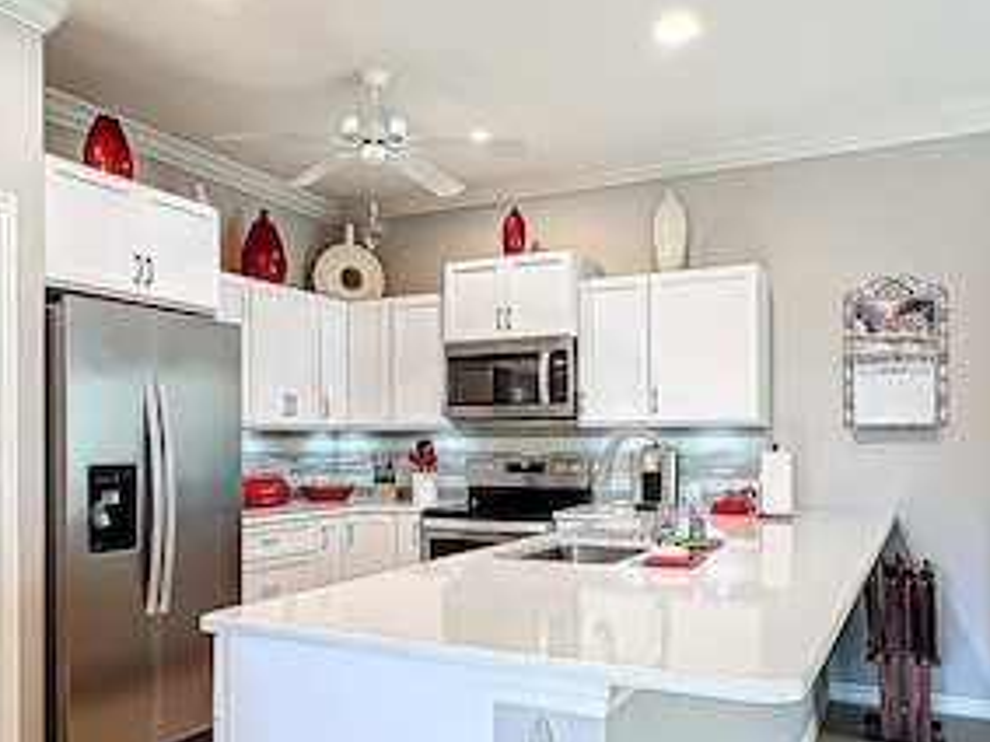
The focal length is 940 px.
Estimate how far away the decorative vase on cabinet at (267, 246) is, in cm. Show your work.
Opposite edges: (266, 208), (266, 282)
True size ≈ 39.0 cm
Size in pixels = 282 − 208 = 74 px
Distance from the camera = focal length × true size ÷ size in pixels = 940 × 39.0 ÷ 74 = 495.4 cm
